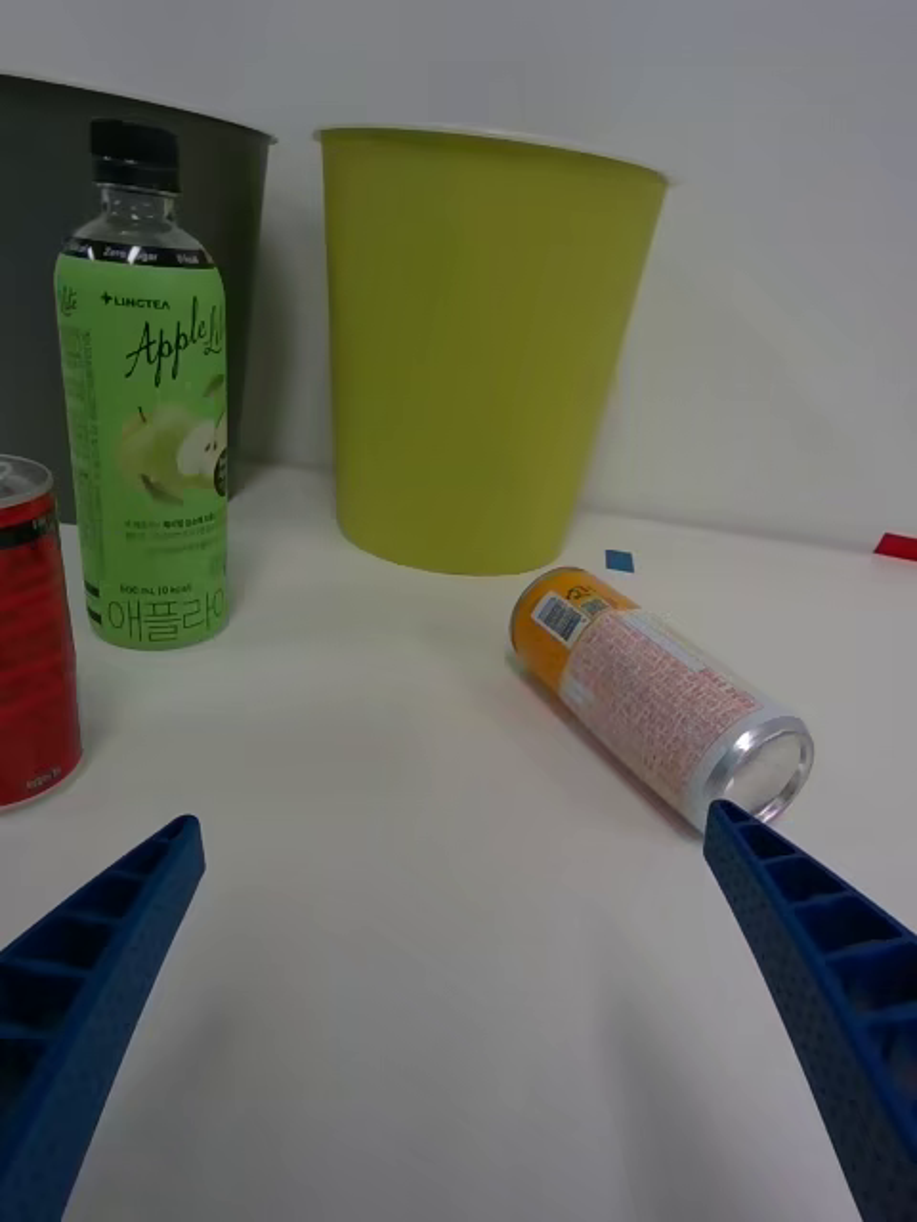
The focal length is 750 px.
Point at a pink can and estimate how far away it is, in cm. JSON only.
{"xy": [660, 692], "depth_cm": 27.4}
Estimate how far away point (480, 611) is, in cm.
42.1
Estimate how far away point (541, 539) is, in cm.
47.5
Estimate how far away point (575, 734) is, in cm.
32.4
